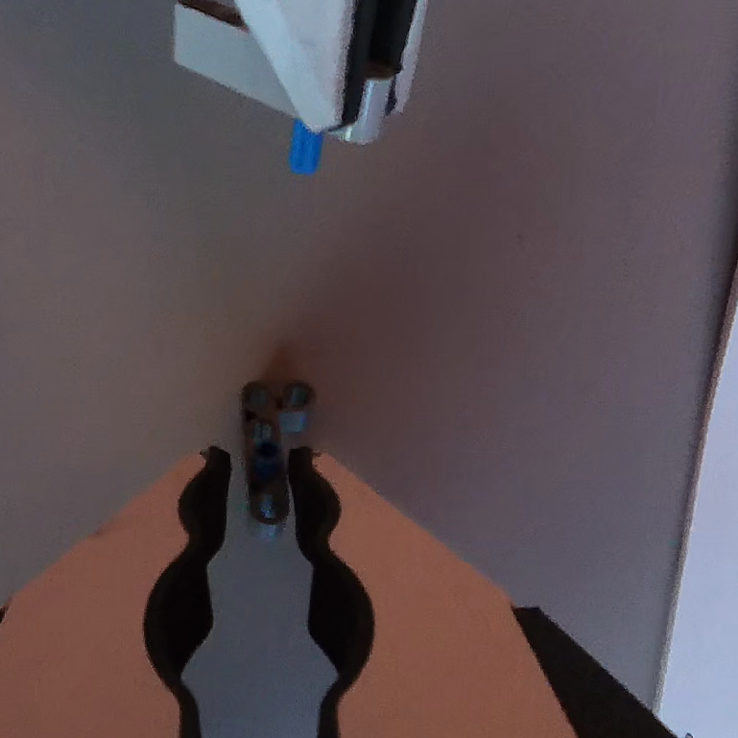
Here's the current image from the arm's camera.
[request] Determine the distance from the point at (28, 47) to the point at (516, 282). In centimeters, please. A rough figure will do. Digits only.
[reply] 11
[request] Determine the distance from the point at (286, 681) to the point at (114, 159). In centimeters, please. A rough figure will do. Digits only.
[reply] 11
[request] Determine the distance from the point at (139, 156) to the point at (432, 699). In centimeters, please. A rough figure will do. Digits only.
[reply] 13
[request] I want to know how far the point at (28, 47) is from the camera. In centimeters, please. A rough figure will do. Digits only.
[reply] 16
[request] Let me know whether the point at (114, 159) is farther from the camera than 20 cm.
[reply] no
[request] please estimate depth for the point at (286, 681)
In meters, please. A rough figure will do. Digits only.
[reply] 0.16
